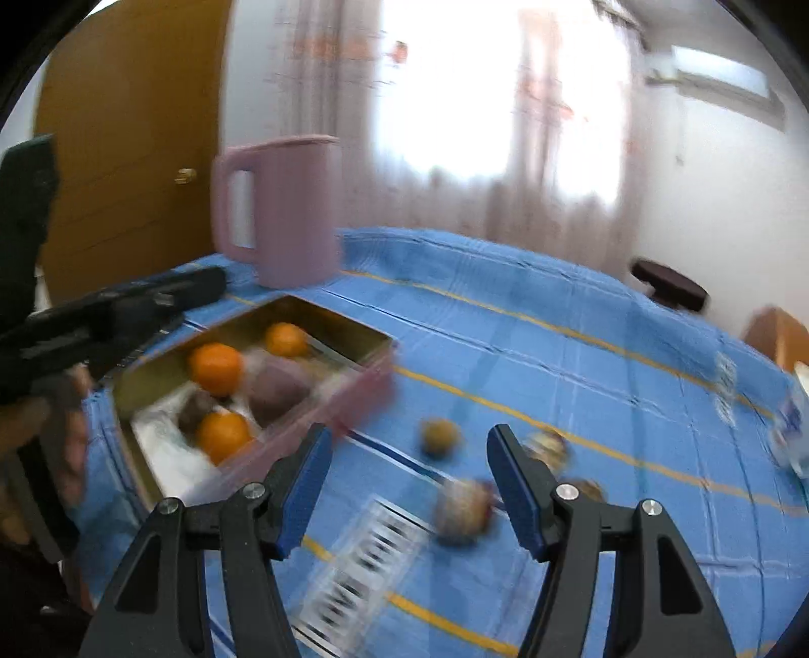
If the blurred reddish fruit located at (462, 511) had been mistakenly moved to exactly where the purple fruit located at (278, 390) is, which way would it need to go back in the image, right or left?
right
If the arm picks up the blurred reddish fruit located at (462, 511) and sets it down on the purple fruit located at (278, 390), is its sideways motion in the image leftward?
yes
If the photo is trimmed a little at a time from the bottom, which of the purple fruit located at (278, 390) or the pink kettle gets cut off first?
the purple fruit
Turning the picture 90 degrees anticlockwise into portrait, which half would hold the pink kettle, the top or bottom?
bottom
With +z pointing forward from the camera, does the small brown fruit located at (439, 438) have the lesser z coordinate compared with the pink kettle?
yes
